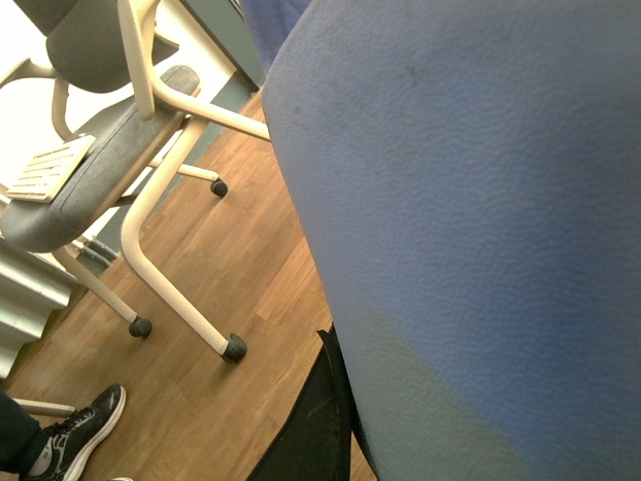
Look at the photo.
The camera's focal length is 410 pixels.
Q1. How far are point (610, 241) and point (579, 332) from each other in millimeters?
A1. 15 mm

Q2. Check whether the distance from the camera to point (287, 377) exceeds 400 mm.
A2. yes

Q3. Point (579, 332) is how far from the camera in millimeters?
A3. 64 mm

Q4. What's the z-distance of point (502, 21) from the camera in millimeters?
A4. 69 mm

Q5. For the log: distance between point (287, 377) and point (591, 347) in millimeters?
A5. 739 mm

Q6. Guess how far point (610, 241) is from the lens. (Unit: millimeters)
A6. 64 mm

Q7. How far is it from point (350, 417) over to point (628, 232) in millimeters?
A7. 53 mm

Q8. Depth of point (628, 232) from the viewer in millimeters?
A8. 63 mm

